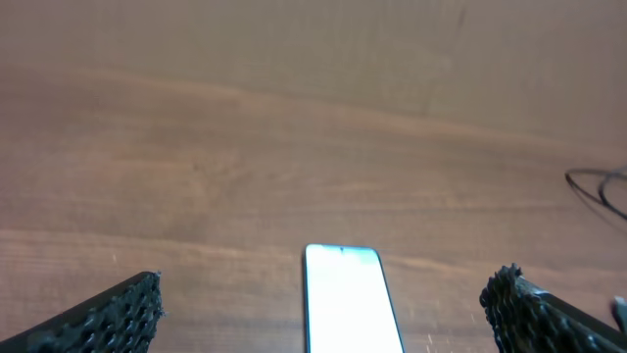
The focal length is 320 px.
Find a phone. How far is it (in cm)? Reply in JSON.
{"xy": [351, 325], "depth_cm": 24.9}
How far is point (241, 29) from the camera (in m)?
0.53
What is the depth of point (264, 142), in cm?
45.2
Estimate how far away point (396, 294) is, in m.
0.29
